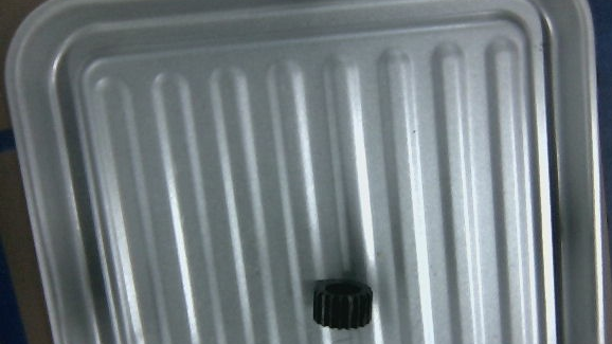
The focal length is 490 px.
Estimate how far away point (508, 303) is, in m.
0.196
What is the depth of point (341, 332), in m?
0.192
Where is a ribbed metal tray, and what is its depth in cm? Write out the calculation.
Position in the image: (238, 141)
Edges: (36, 246), (599, 199)
Span in the image = √((599 − 36)² + (246 − 199)²) = 565 px
Real span ≈ 20.2 cm
Distance from the camera = focal length × real span ÷ span in the image = 490 × 20.2 ÷ 565 = 17.5 cm
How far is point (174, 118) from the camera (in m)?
0.177
